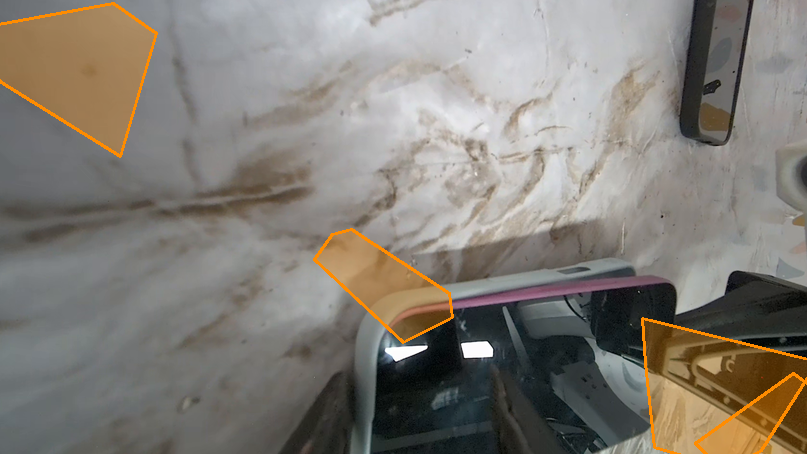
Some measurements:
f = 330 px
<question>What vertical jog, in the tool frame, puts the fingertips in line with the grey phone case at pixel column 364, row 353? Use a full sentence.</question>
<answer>The gripper's vertical error to the grey phone case at pixel column 364, row 353, expressed in its own frame, is 0.012 metres up.</answer>
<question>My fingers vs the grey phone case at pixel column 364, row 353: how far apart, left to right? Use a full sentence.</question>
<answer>To line the gripper up with the grey phone case at pixel column 364, row 353, it needs to move 0.016 metres to the left.</answer>
